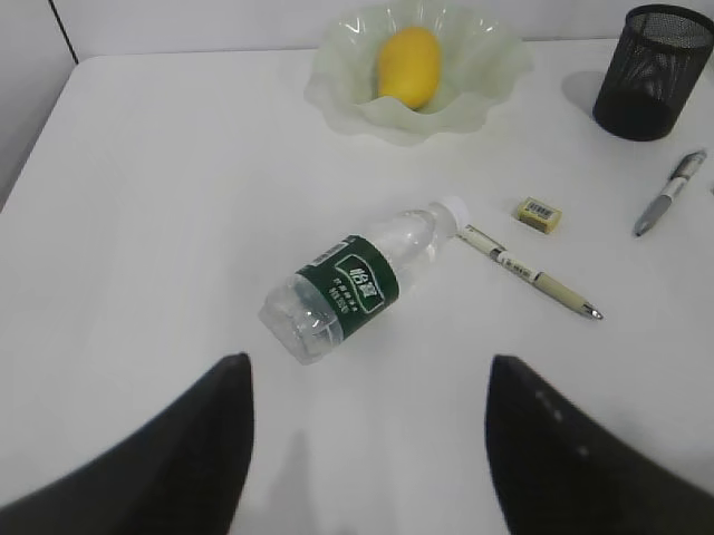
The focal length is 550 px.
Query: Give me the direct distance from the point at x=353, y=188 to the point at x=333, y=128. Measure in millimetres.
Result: 92 mm.
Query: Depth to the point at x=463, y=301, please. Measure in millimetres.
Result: 423 mm.
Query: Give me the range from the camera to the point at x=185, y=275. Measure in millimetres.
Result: 441 mm.
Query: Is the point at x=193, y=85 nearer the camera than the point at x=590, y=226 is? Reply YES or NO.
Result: NO.
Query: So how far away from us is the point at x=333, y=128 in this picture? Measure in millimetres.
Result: 564 mm.
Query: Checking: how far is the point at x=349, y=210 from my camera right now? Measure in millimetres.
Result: 488 mm.
